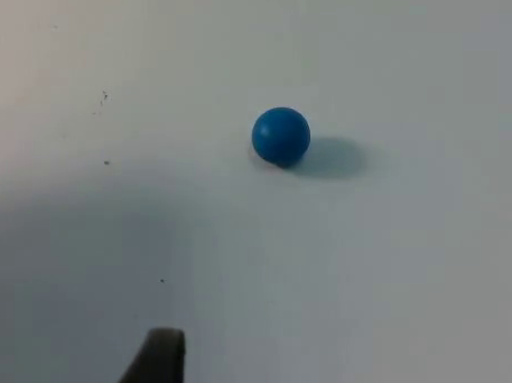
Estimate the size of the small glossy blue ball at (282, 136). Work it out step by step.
Physical span: about 4.5 cm
Edges: (254, 123), (307, 149)
Span in the image = sqrt((307 - 254)^2 + (149 - 123)^2) = 59 px
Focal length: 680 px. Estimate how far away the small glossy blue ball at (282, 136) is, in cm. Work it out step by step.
Depth = focal length * physical span / span in the image = 680 * 4.5 / 59 = 51.9 cm
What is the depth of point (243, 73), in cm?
61.4
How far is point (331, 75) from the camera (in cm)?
60.6
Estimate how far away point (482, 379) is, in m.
0.41
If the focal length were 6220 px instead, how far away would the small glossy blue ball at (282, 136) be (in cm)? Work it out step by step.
Depth = focal length * physical span / span in the image = 6220 * 4.5 / 59 = 474.4 cm
